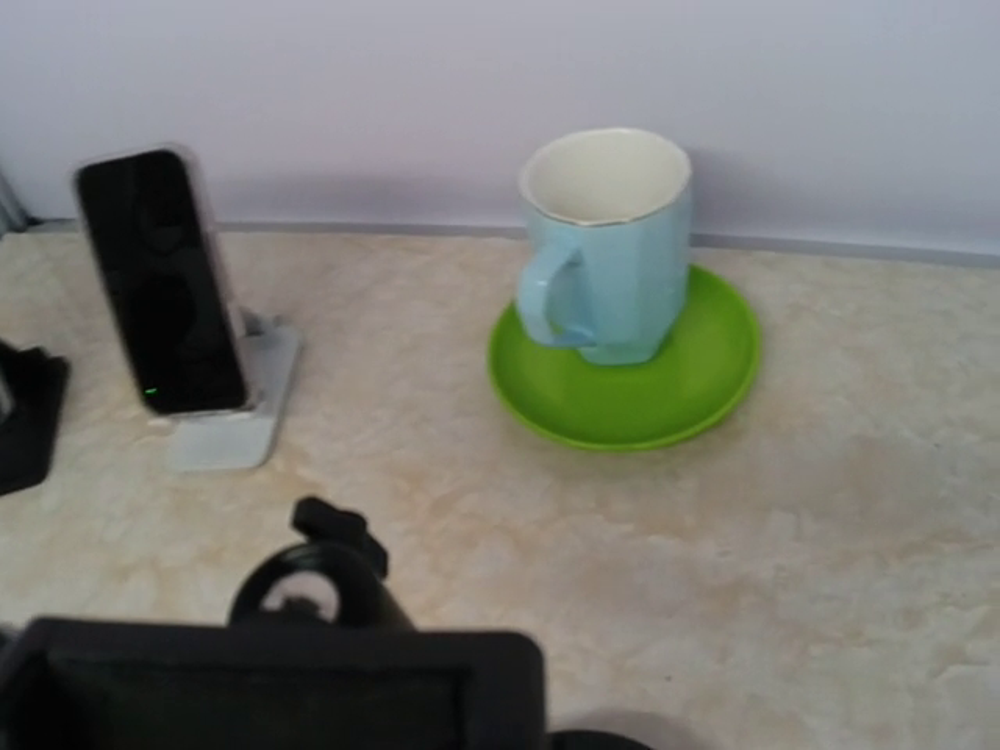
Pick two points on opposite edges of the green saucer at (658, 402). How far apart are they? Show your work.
Physical size ≈ 14.6 cm
Opposite edges: (498, 395), (760, 338)
Size in pixels = √((760 − 498)² + (395 − 338)²) = 268 px
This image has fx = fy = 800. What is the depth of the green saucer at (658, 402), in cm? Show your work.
Depth = focal length × physical size / size in pixels = 800 × 14.6 / 268 = 43.6 cm
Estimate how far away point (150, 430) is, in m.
0.479
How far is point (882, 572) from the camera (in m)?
0.334
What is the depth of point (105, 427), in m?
0.488
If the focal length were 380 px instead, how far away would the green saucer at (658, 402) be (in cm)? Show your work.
Depth = focal length × physical size / size in pixels = 380 × 14.6 / 268 = 20.7 cm
